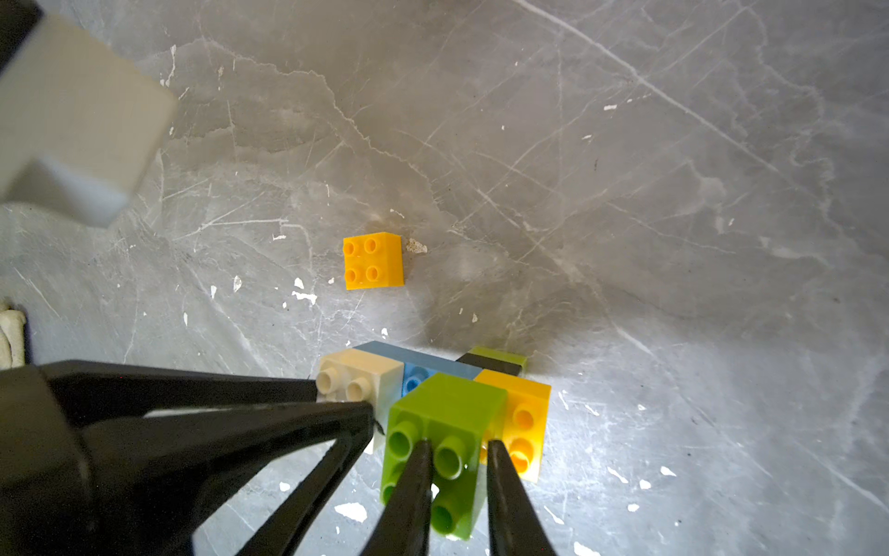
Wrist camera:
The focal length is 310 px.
### Report the yellow brick at pixel (x=375, y=269)'s offset above or below the gripper's aim line in the gripper's own frame.
1.2 cm up

### From the fingertips, how far forward (along the gripper axis) is the yellow brick at pixel (x=375, y=269)?
~9.9 cm

### Please say distance from gripper finger tip until the lime green brick at pixel (x=486, y=352).
~7.9 cm

